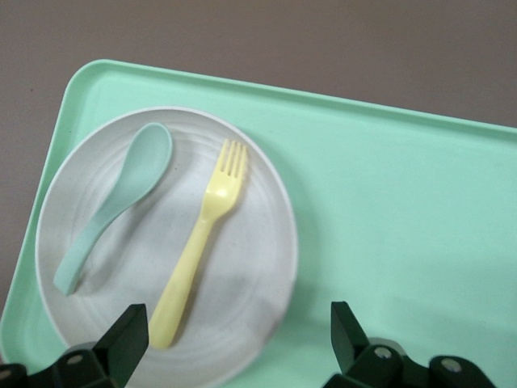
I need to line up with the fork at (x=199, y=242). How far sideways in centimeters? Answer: 3.2 centimetres left.
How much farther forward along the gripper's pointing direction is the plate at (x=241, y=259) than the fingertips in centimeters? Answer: 5.8 centimetres.
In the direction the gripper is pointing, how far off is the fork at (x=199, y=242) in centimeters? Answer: 5.9 centimetres.
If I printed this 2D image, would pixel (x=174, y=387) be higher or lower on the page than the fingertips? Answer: Lower.
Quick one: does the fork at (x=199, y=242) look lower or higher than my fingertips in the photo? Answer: Higher.
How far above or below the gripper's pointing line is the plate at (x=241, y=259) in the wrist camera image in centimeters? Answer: 0.8 centimetres up.
